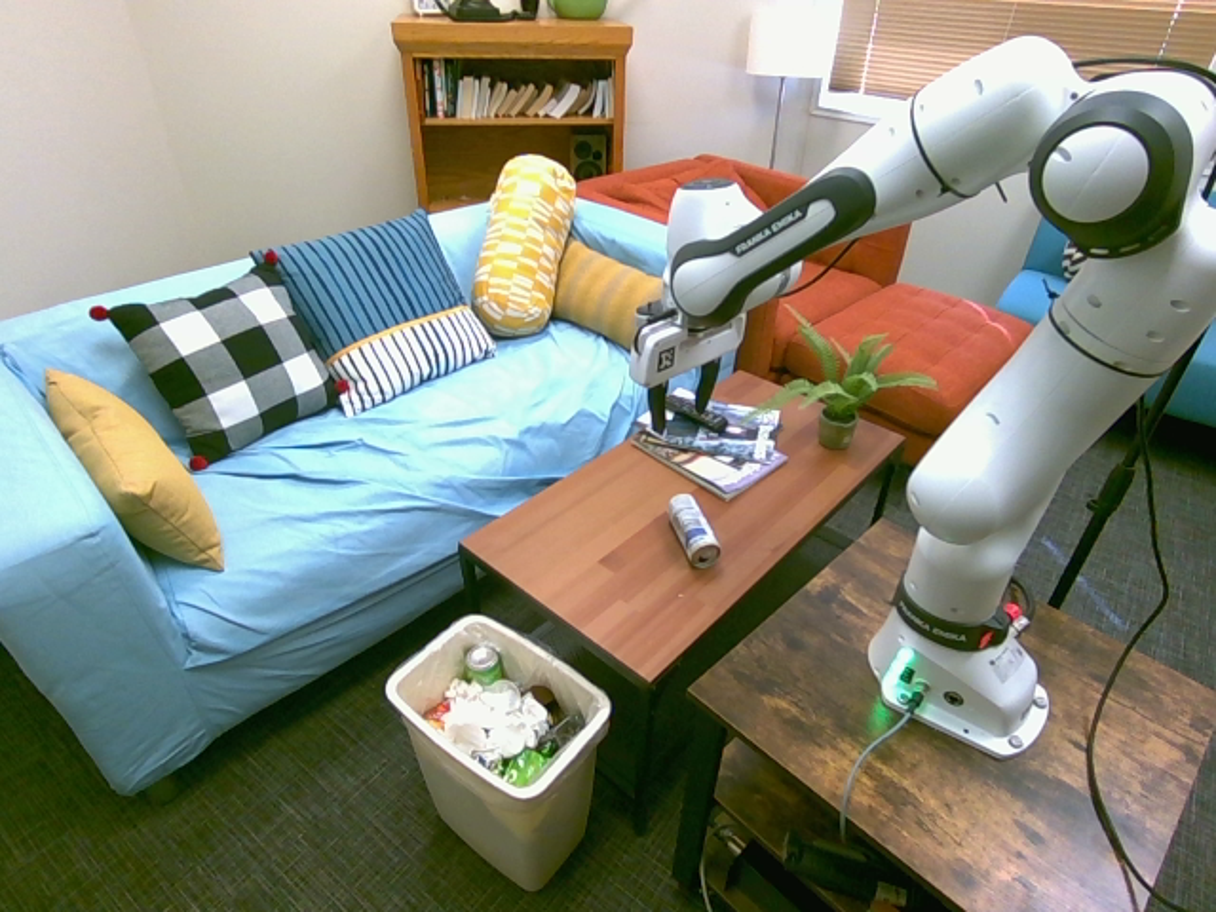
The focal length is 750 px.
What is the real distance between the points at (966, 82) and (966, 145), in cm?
5.0
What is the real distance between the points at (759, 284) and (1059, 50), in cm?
31.5
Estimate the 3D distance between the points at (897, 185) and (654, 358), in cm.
37.2
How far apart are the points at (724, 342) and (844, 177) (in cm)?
38.4
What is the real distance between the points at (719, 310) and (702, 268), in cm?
4.9
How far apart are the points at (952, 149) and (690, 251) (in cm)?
27.7
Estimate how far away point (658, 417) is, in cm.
107.6
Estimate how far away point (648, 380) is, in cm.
99.8
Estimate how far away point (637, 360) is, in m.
0.990
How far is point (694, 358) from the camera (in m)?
1.043
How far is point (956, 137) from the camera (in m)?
0.654
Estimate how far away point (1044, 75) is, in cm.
60.9
